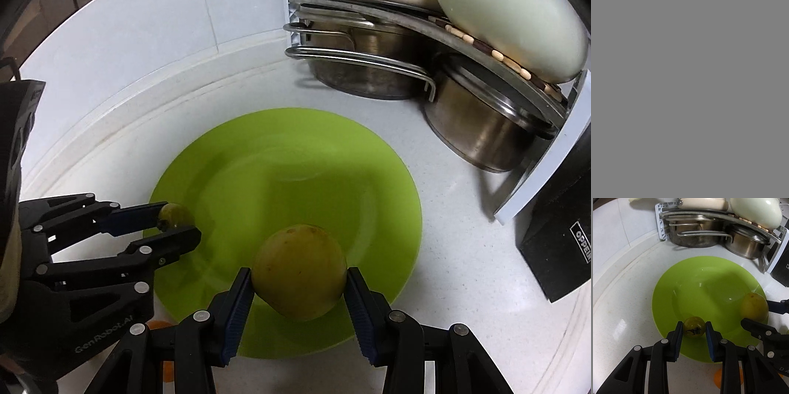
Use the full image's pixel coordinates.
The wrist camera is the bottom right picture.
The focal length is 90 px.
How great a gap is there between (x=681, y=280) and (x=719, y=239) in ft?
0.766

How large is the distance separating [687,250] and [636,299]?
0.206m

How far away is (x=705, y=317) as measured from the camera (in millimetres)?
143

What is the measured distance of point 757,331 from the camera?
0.082m

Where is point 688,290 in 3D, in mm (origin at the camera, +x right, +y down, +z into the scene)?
(-5, -10, 174)

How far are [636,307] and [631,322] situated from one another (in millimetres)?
32

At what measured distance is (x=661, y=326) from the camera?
0.402 ft

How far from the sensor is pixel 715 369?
0.334 ft

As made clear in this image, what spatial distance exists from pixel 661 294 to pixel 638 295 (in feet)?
0.210

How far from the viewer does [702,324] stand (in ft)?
0.354

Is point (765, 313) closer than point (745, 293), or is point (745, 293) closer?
point (765, 313)

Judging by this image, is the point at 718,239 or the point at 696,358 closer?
the point at 696,358

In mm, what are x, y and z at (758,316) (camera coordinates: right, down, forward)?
(93, 27, 99)

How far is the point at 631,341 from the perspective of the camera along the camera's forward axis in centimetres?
12.4

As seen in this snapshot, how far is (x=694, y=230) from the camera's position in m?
0.211

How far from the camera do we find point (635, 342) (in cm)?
12.3

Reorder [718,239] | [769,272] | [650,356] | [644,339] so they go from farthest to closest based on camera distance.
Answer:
[718,239]
[769,272]
[644,339]
[650,356]
